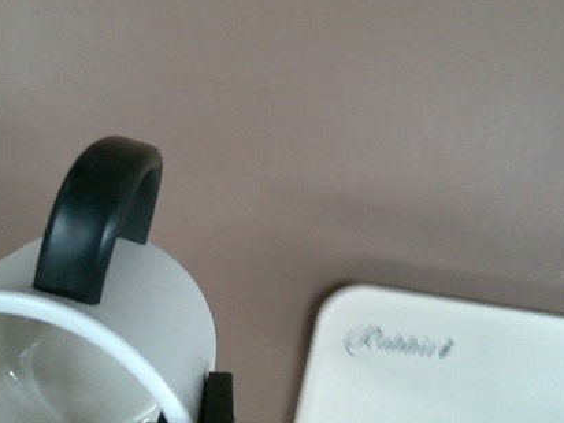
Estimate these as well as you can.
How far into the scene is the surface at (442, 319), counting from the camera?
43 cm.
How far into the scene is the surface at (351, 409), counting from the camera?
43 cm.
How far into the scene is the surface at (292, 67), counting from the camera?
39 cm.
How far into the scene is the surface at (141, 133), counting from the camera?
39 cm.
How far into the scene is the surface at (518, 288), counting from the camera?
44 cm.
